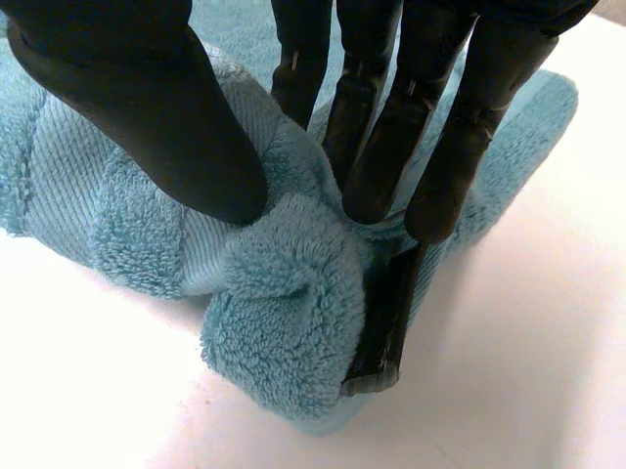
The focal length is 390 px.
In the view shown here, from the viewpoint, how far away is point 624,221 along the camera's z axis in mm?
212

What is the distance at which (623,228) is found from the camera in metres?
0.210
